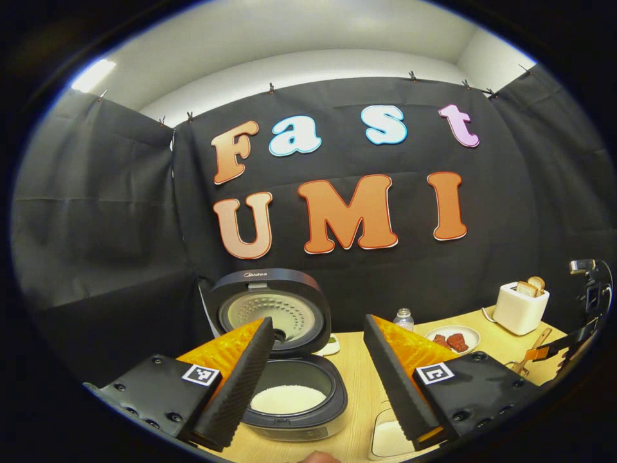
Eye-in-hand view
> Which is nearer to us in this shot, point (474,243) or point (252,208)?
point (474,243)
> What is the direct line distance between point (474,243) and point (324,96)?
96.8 centimeters
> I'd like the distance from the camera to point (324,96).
75.9 centimeters
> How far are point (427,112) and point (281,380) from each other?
117.4 centimeters
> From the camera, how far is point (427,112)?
63.0 centimeters
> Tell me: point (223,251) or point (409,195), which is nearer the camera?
point (409,195)
